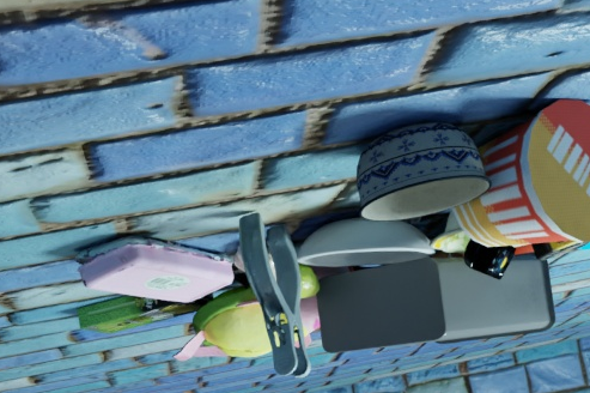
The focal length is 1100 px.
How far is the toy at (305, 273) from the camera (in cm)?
122.8
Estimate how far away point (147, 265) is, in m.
1.123
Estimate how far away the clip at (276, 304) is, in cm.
112.6
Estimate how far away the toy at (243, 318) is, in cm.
135.1
